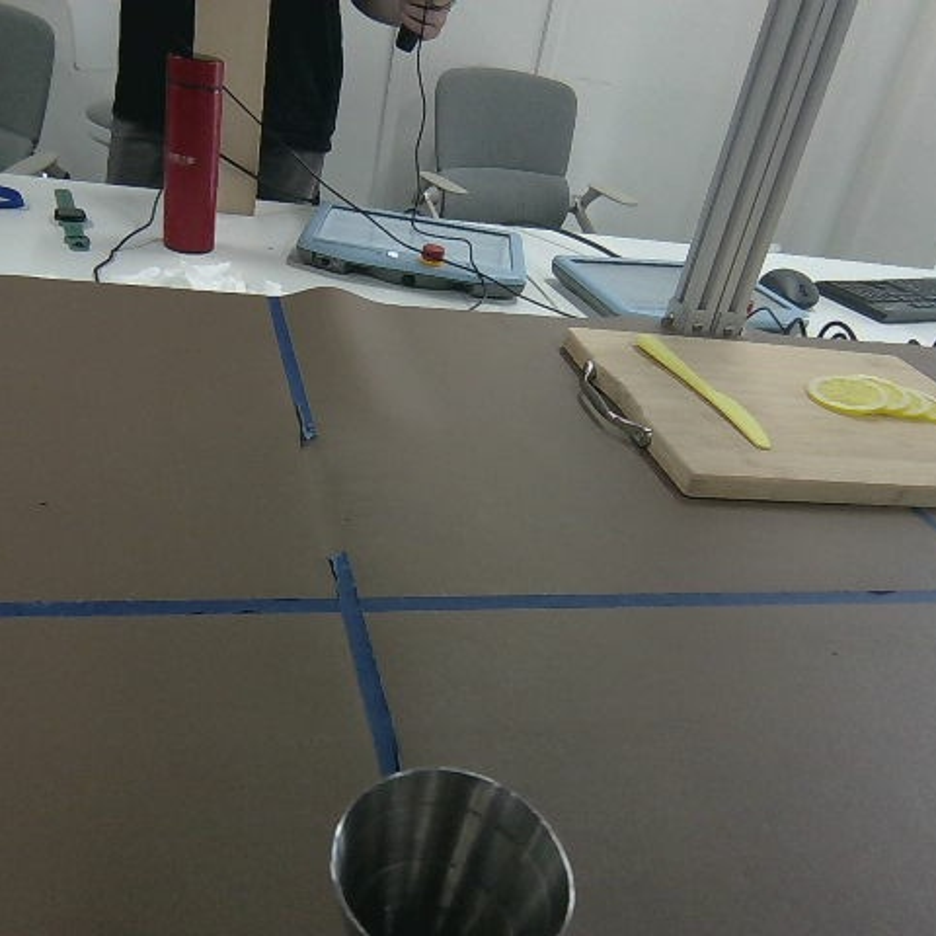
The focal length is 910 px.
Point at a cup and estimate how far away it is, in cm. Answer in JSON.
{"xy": [439, 853], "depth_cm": 20.4}
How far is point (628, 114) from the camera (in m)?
2.714
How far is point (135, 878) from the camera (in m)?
0.291
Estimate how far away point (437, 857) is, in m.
0.204
